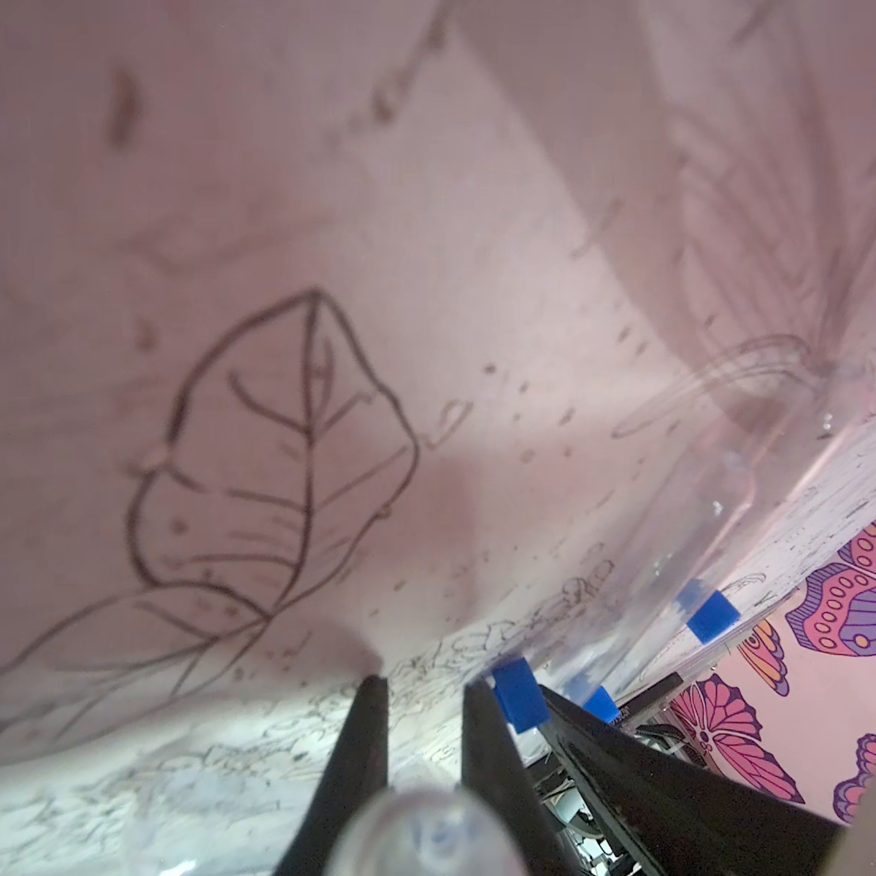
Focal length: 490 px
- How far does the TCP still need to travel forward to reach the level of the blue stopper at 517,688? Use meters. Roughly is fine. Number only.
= 0.03
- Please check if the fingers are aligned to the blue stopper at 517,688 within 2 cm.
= no
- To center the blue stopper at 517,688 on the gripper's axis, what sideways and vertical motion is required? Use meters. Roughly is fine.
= right by 0.02 / down by 0.03
